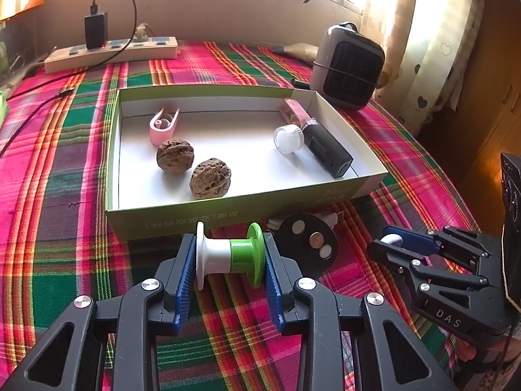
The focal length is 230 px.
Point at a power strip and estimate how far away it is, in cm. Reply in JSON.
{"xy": [159, 47], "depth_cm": 34.0}
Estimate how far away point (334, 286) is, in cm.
14.2
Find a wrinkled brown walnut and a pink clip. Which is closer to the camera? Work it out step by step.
Wrinkled brown walnut: pixel (211, 177), depth ≈ 15.5 cm
Pink clip: pixel (163, 123), depth ≈ 20.9 cm
Depths: 15.5 < 20.9
Answer: wrinkled brown walnut
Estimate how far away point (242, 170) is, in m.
0.202
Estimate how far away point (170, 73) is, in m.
0.310
